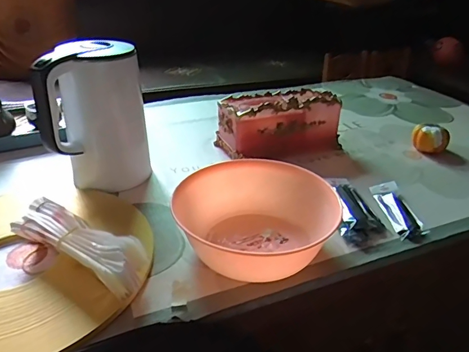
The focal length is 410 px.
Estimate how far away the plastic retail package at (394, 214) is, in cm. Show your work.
Opposite edges: (379, 184), (415, 237)
Physical span ≈ 11.5 cm
Span in the image = sqrt((415 - 379)^2 + (237 - 184)^2) = 64 px
Distance from the camera = focal length * physical span / span in the image = 410 * 11.5 / 64 = 73.7 cm
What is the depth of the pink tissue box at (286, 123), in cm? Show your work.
Opposite edges: (216, 132), (339, 119)
Physical span ≈ 28.4 cm
Span in the image = sqrt((339 - 216)^2 + (132 - 119)^2) = 124 px
Distance from the camera = focal length * physical span / span in the image = 410 * 28.4 / 124 = 93.9 cm
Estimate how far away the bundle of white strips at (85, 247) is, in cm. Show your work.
Opposite edges: (28, 206), (144, 278)
Physical span ≈ 18.5 cm
Span in the image = sqrt((144 - 28)^2 + (278 - 206)^2) = 137 px
Distance from the camera = focal length * physical span / span in the image = 410 * 18.5 / 137 = 55.4 cm
